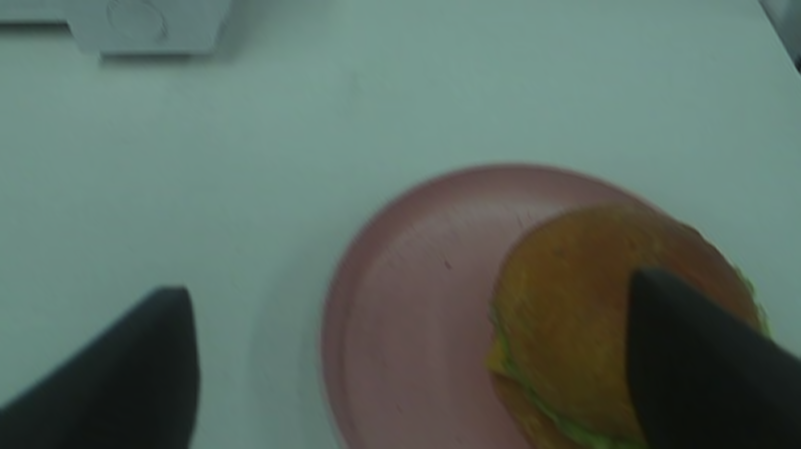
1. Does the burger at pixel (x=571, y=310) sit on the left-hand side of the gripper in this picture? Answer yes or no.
No
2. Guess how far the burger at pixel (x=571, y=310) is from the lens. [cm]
29.6
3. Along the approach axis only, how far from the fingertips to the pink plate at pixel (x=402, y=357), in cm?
22.2
